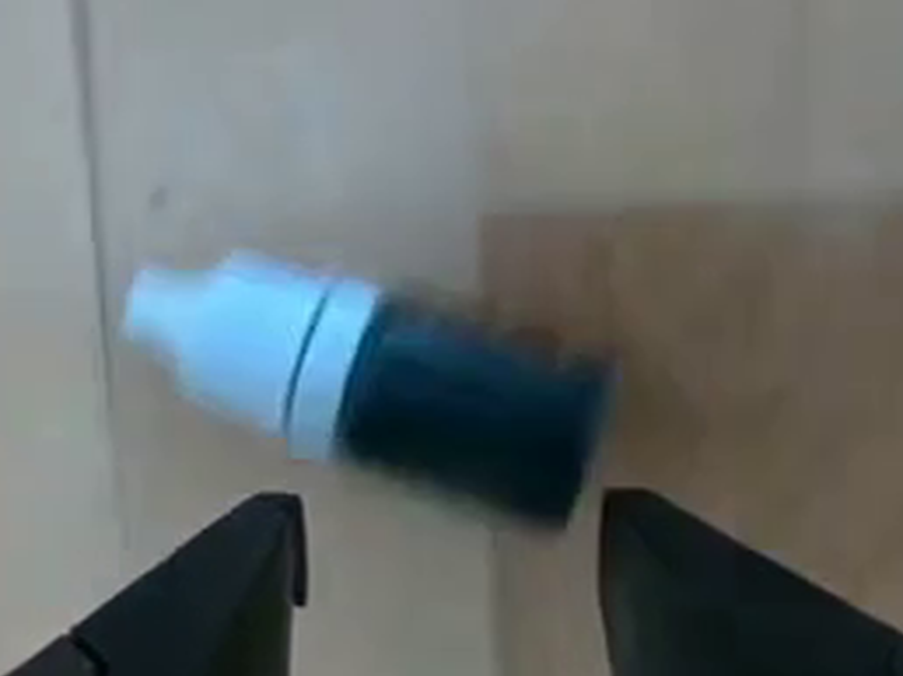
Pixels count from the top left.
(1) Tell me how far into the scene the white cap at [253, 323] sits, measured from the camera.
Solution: I'd estimate 4 inches.
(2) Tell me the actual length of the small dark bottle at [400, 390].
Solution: Approximately 2 inches.
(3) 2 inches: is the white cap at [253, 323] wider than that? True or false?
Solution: false
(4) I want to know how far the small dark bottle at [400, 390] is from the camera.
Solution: Maybe 4 inches.
